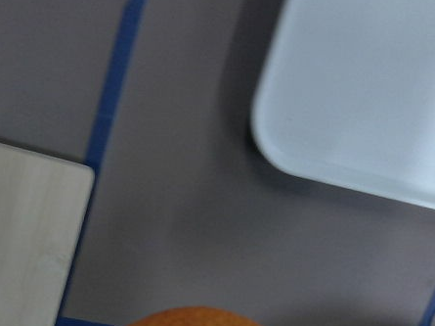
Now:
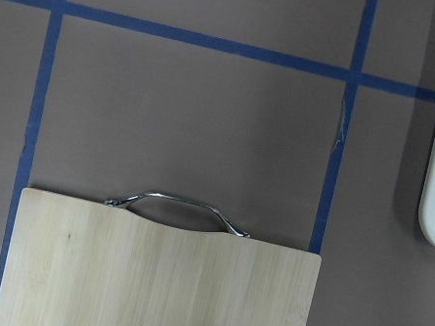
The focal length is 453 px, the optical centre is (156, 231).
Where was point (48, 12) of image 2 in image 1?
out of view
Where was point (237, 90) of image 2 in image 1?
out of view
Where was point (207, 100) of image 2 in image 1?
out of view
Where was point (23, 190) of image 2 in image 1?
out of view
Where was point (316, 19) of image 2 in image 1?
out of view
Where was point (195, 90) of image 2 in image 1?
out of view
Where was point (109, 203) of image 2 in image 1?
out of view
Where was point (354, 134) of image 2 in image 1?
out of view
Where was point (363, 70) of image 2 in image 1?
out of view
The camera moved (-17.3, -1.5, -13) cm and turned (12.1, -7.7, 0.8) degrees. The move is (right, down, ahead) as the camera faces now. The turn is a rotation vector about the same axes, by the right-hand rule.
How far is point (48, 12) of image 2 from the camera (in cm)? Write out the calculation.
Same point in image 1: out of view, so can't triangulate
Estimated depth ≈ 35.5 cm
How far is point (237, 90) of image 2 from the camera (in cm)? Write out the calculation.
Same point in image 1: out of view, so can't triangulate
Estimated depth ≈ 36.3 cm
